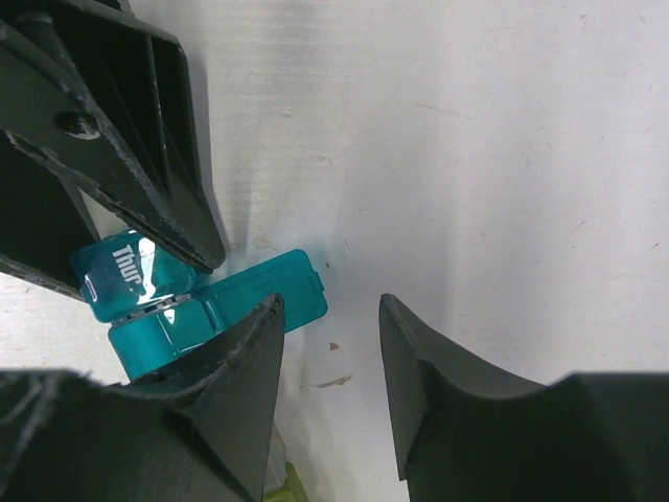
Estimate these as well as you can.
Is the spot at (83, 109) farther from the camera than the spot at (184, 153), or is it the other way around? The more distant is the spot at (184, 153).
Tell me the distance from the viewpoint to the spot at (43, 237). It's roughly 13.8 cm from the lens.
Work out how far the spot at (328, 16) is from the camera's viewpoint. The camera is 15.7 cm from the spot at (328, 16).
ok so the spot at (4, 309) and the spot at (35, 100), which one is further away from the camera in this shot The spot at (4, 309) is further away.
How far is it from the spot at (184, 153) over to the spot at (35, 100)? Roughly 7.0 cm.
Quick one: depth of the spot at (301, 230)? Looks like 16.8 cm.
How far apart are the spot at (4, 309) and the spot at (328, 16) in real space, point to point? Straight line: 17.9 cm.
